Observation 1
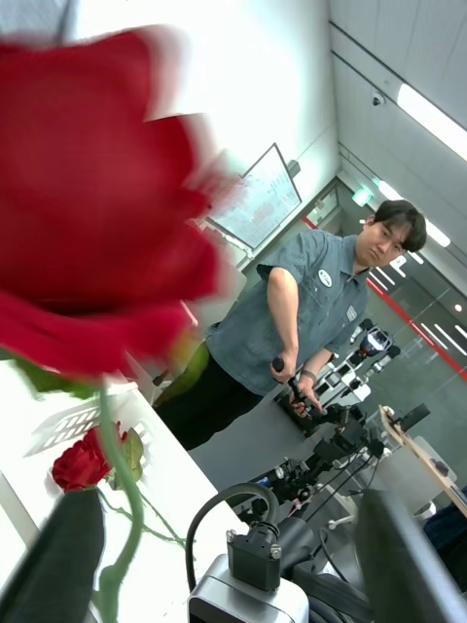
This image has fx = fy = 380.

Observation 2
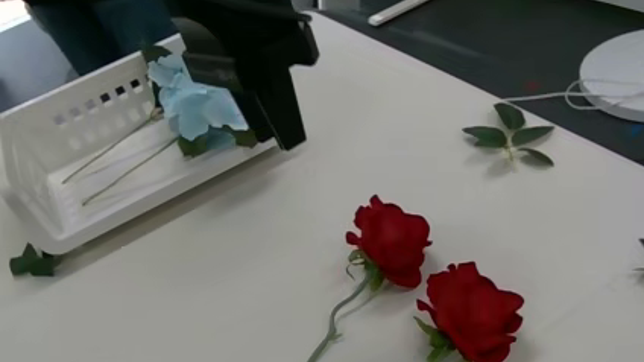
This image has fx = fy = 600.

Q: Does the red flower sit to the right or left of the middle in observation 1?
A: left
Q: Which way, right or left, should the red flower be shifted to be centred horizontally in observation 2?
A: left
